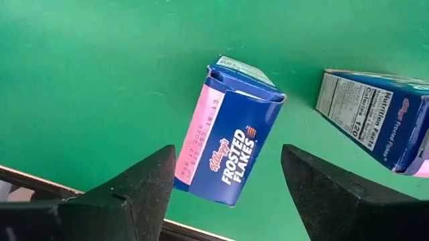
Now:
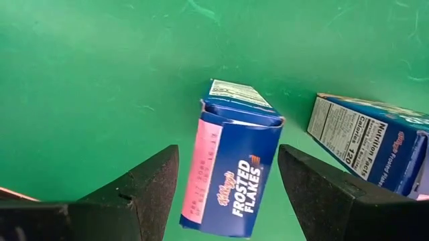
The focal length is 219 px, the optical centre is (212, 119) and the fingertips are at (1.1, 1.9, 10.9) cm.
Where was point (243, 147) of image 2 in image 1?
[242, 118]
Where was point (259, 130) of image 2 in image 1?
[260, 103]
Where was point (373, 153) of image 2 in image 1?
[378, 123]
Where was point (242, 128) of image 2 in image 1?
[243, 99]
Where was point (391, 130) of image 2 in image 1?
[397, 98]
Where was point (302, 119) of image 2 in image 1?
[310, 97]
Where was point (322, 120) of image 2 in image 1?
[330, 96]
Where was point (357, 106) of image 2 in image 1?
[364, 78]
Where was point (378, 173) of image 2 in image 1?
[383, 142]
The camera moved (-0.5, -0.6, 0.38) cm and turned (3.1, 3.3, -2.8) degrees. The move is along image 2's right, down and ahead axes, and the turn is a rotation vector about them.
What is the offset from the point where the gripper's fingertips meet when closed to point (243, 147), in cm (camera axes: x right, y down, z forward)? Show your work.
Match in image 1: (242, 118)
Lens distortion: small
Corrected for the turn = (242, 118) rotated by (-3.1, -3.3, 2.8) degrees = (229, 131)
Shift in y = 131 - 147 = -16 px
Pixels from centre = 131 - 119 = 12 px
Depth = (focal length × move down - pixels from centre × move ahead) / shift = (219 × (-0.6) - 12 × 0.38) / (-16) = (-131.4 - 4.56) / (-16) = -135.96 / (-16) = 8.5 cm
Right of the camera = (x - centre x) × depth / focal length = (243 - 212) × 8.5 / 219 = 1.2 cm
Down from the camera = (y - centre y) × depth / focal length = (147 - 119) × 8.5 / 219 = 1.1 cm
From the fingertips = (right, down, depth) - fingertips = (1.2, 1.1, 8.5) - (1.1, 1.9, 10.9) = (0.1, -0.8, -2.4) cm
Would the fingertips close on that exact spot? maybe
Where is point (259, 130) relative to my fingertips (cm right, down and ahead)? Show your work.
Match in image 1: (260, 103)
Lens distortion: small
Corrected for the turn = (260, 103) rotated by (-3.1, -3.3, 2.8) degrees = (247, 117)
Shift in y = 117 - 130 = -13 px
Pixels from centre = 117 - 119 = -2 px
Depth = (focal length × move down - pixels from centre × move ahead) / shift = (219 × (-0.6) - (-2) × 0.38) / (-13) = (-131.4 - (-0.76)) / (-13) = -130.64 / (-13) = 10.0 cm
Right of the camera = (x - centre x) × depth / focal length = (259 - 212) × 10.0 / 219 = 2.1 cm
Down from the camera = (y - centre y) × depth / focal length = (130 - 119) × 10.0 / 219 = 0.5 cm
From the fingertips = (right, down, depth) - fingertips = (2.1, 0.5, 10.0) - (1.1, 1.9, 10.9) = (1.0, -1.4, -0.9) cm
Would the fingertips close on that exact spot? maybe
